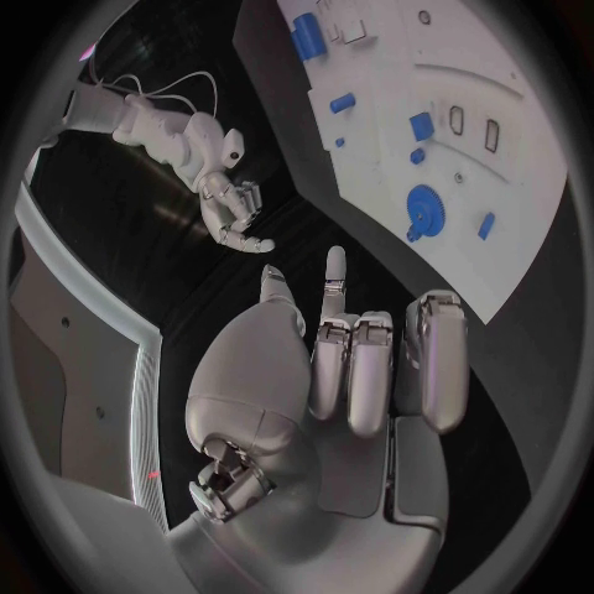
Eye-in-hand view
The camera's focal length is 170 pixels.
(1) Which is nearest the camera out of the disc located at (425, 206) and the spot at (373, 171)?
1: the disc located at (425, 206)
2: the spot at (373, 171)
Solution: 1
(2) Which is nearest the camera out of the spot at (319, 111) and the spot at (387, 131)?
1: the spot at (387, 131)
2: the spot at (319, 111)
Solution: 1
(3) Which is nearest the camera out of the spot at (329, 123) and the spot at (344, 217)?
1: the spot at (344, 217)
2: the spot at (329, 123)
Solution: 2
